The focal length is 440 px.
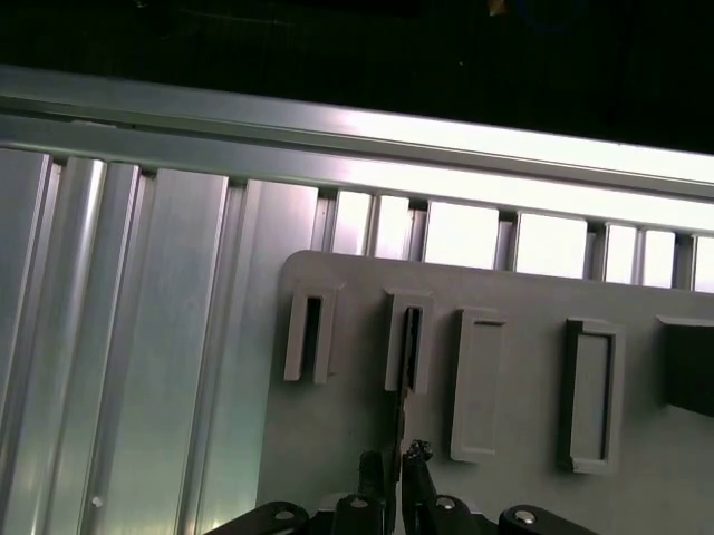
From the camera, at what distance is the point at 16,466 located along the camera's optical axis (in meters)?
0.182

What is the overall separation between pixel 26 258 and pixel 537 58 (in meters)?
1.097

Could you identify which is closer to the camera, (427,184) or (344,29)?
(427,184)

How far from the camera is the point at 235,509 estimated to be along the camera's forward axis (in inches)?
7.16

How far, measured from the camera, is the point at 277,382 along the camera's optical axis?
0.599 ft

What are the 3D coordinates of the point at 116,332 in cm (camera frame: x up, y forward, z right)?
(-2.5, 18.6, -10.1)

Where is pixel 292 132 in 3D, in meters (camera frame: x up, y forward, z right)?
(0.061, 0.191, -0.027)

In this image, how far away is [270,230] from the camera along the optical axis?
0.621ft

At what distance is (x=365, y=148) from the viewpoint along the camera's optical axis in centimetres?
19.4

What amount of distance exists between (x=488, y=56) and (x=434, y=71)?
0.438 feet

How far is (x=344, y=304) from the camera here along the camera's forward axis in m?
0.183

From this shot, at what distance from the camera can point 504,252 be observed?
0.637ft

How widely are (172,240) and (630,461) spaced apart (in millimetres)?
214

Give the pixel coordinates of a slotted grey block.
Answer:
[409,347]

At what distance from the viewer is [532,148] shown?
7.63 inches

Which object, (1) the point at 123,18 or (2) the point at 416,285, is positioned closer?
(2) the point at 416,285

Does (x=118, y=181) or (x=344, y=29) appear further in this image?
(x=344, y=29)
